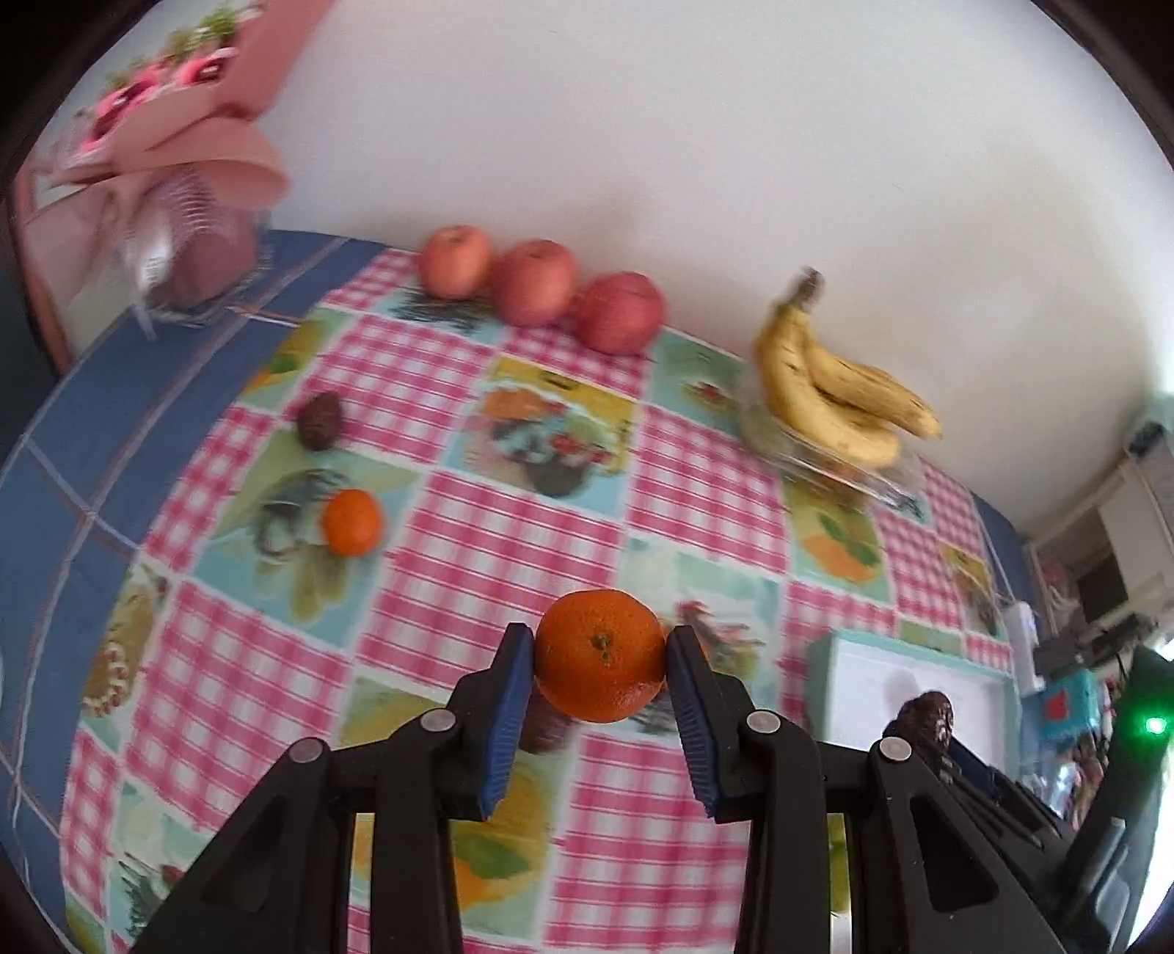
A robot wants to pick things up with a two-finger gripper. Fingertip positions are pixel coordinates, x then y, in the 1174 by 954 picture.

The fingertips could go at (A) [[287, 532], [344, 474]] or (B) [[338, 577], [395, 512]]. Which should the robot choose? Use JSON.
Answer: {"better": "B", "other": "misses"}

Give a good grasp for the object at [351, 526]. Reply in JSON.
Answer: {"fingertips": [[309, 551], [401, 514]]}

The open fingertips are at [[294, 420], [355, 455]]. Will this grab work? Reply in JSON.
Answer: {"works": true}

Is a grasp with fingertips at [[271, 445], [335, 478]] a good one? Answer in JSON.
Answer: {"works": false, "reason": "slips"}

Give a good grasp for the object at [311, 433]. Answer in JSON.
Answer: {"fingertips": [[284, 450], [363, 421]]}

